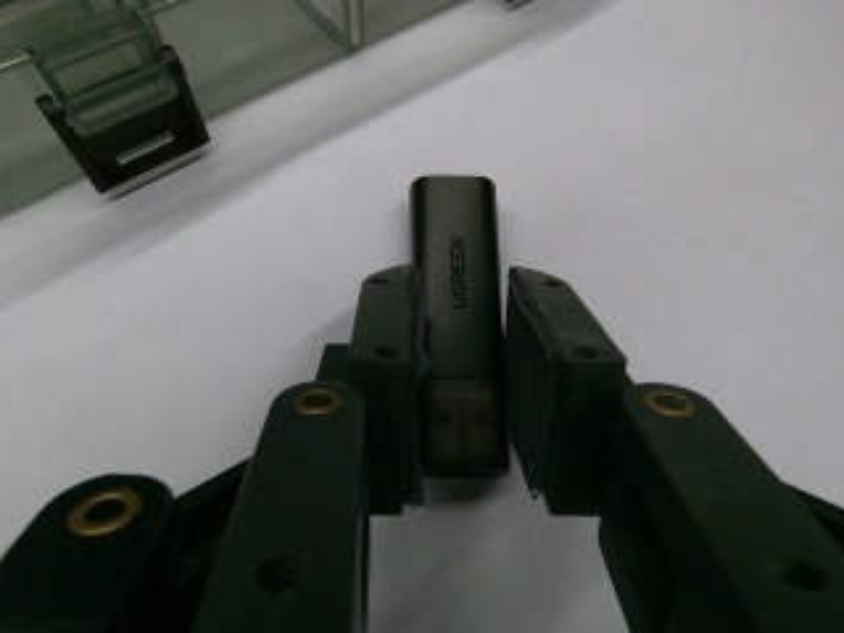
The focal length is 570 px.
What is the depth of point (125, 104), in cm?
11.0
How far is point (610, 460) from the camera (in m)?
0.073
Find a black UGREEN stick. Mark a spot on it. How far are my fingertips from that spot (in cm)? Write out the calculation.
Where the fingertips would meet: pixel (473, 326), depth ≈ 11.2 cm
Black UGREEN stick: pixel (462, 433), depth ≈ 9.1 cm
Ahead = object depth - fingertip depth = 9.1 - 11.2 = -2.1 cm
Right of the fingertips ≈ -0.3 cm
Down from the fingertips ≈ 1.7 cm
Distance = √(ahead² + right² + down²) = √((-2.1)² + (-0.3)² + 1.7²) = 2.7 cm
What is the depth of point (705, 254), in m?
0.127
